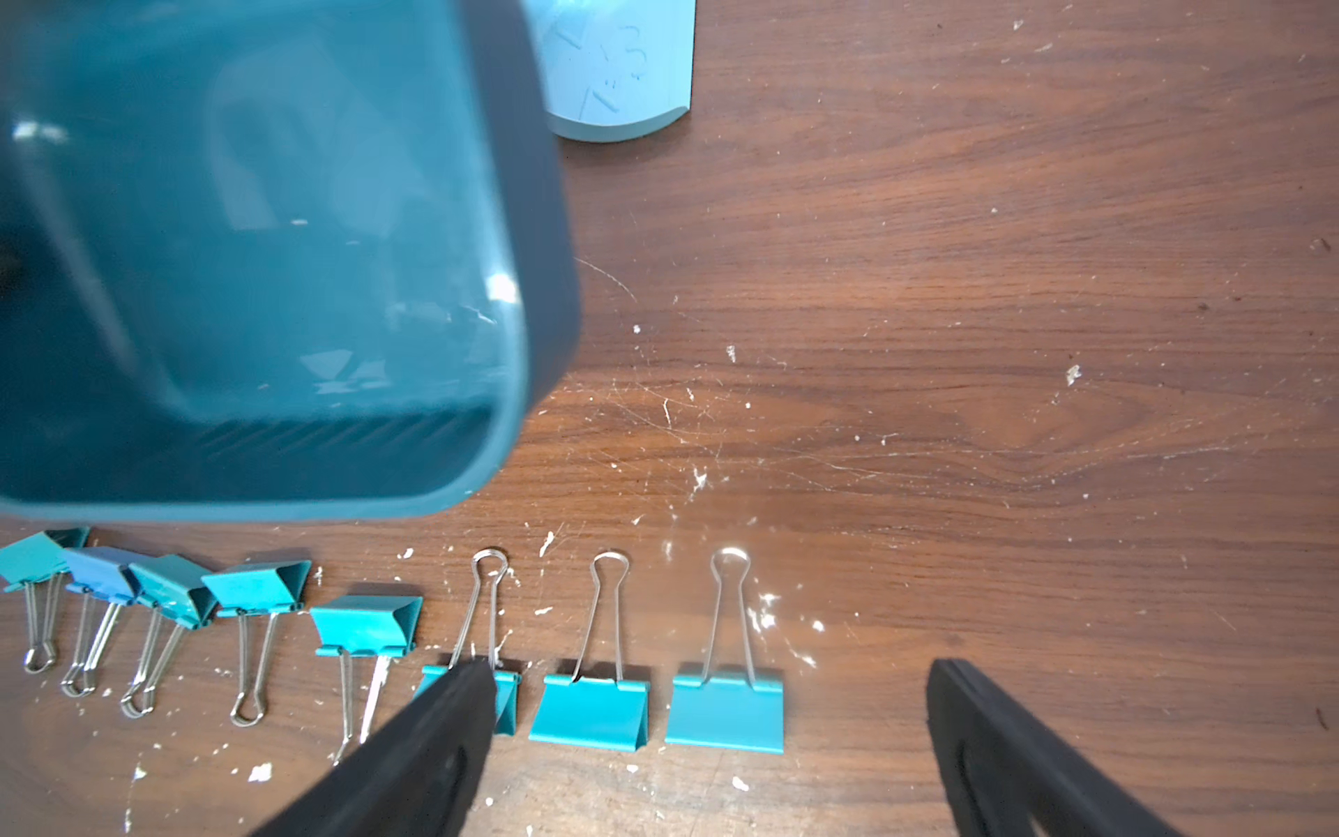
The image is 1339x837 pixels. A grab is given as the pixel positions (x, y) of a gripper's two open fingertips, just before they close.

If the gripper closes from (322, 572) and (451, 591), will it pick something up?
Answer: No

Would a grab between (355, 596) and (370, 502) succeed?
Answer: No

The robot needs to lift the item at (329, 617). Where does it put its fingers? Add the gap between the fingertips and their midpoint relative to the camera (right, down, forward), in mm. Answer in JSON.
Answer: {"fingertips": [[364, 680], [380, 575]], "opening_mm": 50, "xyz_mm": [-172, 107, 259]}

